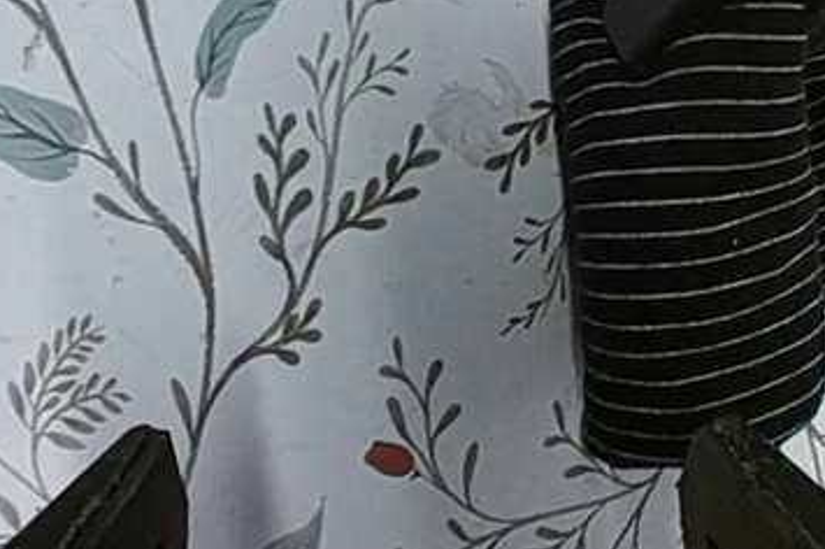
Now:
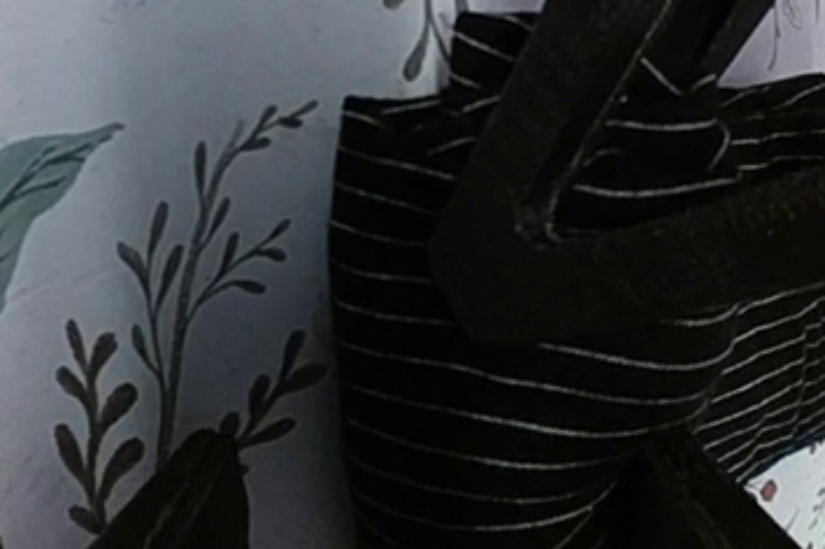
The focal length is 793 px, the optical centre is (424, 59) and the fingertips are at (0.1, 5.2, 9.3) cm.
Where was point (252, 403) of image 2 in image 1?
[388, 172]
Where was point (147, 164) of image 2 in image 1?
[315, 8]
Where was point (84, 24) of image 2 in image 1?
out of view
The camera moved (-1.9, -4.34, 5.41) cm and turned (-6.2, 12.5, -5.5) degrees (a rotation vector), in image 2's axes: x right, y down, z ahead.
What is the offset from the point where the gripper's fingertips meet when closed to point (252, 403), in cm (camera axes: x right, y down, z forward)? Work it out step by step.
Same point in image 1: (388, 172)
Lens distortion: too large to triangulate
Estimated depth ≈ 9.9 cm
Right of the camera ≈ -2.3 cm
Down from the camera ≈ 4.7 cm
Offset = (right, down, depth) - fingertips = (-2.3, 4.7, 9.9) - (0.1, 5.2, 9.3) = (-2.4, -0.5, 0.6) cm
Between the fingers? maybe
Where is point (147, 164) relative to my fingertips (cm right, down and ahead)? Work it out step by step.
Same point in image 1: (315, 8)
Lens distortion: small
Corrected for the turn = (315, 8) rotated by (6.2, -12.5, 5.5) degrees = (138, -104)
Disparity in y = -104 - 164 = -268 px
Pixels from centre = -104 - 59 = -163 px
Depth = (focal length · move down - pixels from centre · move ahead) / disparity = (793 · (-4.34) - (-163) · 5.41) / (-268) = (-3441.62 - (-881.83)) / (-268) = -2559.79 / (-268) = 9.6 cm
Right of the camera ≈ -3.5 cm
Down from the camera ≈ 1.3 cm
Offset = (right, down, depth) - fingertips = (-3.5, 1.3, 9.6) - (0.1, 5.2, 9.3) = (-3.6, -3.9, 0.3) cm
Between the fingers? no
